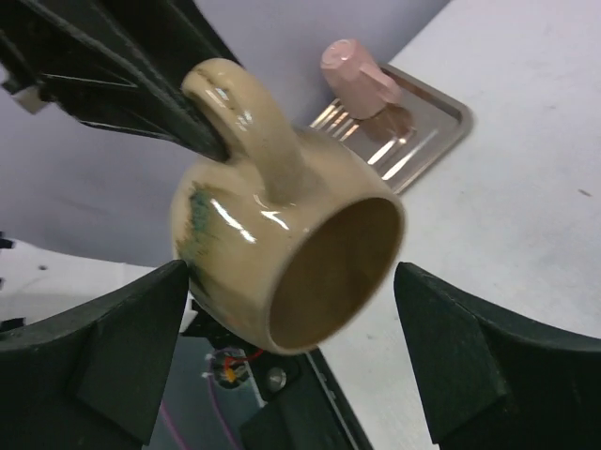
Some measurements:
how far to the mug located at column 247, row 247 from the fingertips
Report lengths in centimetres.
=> 2.4 centimetres
